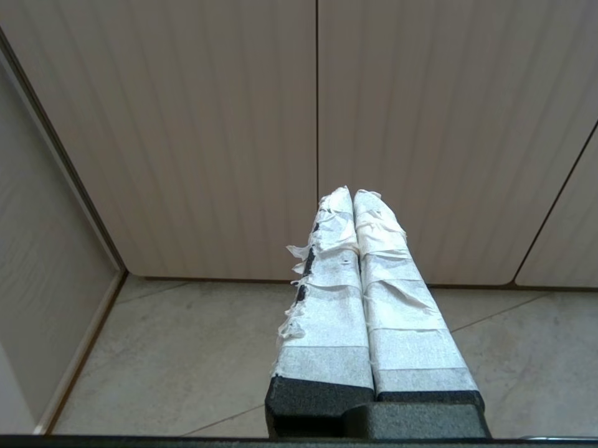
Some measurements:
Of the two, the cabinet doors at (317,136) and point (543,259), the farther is point (543,259).
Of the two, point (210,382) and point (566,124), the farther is point (210,382).
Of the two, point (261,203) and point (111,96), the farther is point (261,203).
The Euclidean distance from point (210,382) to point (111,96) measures 52.4 cm.
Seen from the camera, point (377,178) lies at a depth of 67.4 cm.
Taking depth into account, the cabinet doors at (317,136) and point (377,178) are 12.9 cm apart.
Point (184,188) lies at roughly 70.9 cm from the camera.
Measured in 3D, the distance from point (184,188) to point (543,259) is 70.5 cm.
